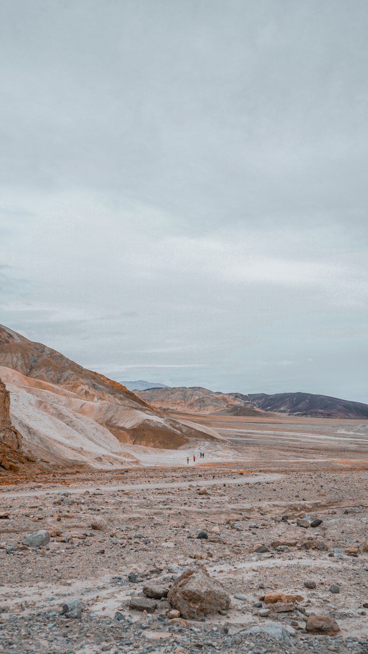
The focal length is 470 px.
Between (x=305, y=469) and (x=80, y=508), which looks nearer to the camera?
(x=80, y=508)

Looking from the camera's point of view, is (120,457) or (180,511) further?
(120,457)

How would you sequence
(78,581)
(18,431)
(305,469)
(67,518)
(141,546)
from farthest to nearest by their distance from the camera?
(305,469) > (18,431) > (67,518) > (141,546) > (78,581)

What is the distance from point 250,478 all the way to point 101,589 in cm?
1823

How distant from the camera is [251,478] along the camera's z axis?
24.0 m

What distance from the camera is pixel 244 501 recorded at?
1630 centimetres

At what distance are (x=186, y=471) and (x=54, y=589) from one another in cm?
2249

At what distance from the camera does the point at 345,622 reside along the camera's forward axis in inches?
237

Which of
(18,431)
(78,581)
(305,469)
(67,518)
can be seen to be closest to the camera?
(78,581)

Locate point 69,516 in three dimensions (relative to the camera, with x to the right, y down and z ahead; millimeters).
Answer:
(-2842, 4713, 11594)

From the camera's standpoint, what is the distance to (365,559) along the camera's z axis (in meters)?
9.26

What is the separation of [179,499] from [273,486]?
6271mm

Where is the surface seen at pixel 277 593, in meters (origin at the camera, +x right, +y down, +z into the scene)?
(1.37, 3.89, 6.82)

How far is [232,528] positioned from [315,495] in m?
7.55

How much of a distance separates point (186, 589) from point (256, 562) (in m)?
3.00

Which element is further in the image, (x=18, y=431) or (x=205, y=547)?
(x=18, y=431)

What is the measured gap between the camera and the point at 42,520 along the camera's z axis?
1111cm

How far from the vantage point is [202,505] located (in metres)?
14.9

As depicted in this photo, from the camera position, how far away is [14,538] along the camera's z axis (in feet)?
31.3

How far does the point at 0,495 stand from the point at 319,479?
15665 mm

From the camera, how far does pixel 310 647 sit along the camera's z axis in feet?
17.2

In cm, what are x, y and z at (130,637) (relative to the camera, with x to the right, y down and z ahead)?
(-62, 363, 544)

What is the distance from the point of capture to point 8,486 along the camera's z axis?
57.4 feet
